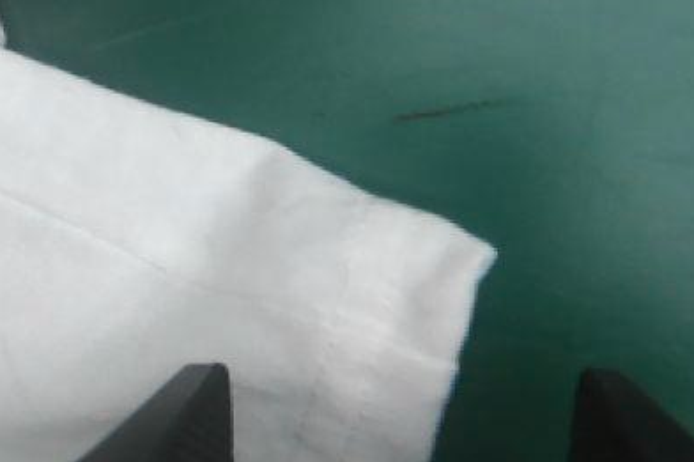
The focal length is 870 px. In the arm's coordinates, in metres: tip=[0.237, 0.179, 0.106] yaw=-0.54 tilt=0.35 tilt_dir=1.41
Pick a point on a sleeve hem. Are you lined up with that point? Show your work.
Sleeve hem: pixel (393, 330)
Going straight down, the gripper lands at: (410, 403)
Gap right in the picture ≈ -0.003 m
Gap up in the picture ≈ 0.011 m
Picture right, in the arm's axes = (cos(yaw), sin(yaw)) = (cos(-0.54), sin(-0.54)) = (0.858, -0.514)
Picture up, in the arm's axes = (-sin(yaw), cos(yaw)) = (0.514, 0.858)
Move = gap right × picture right + gap up × picture up = -0.003 × (0.858, -0.514) + 0.011 × (0.514, 0.858) = (0.003, 0.011) m
Goal = tip + move = (0.237, 0.179) + (0.003, 0.011) = (0.240, 0.190) m
Distance to move = √(0.003² + 0.011²) = 0.011 m
Lined up (within 0.02 m)? 0.011 < 0.02, so yes
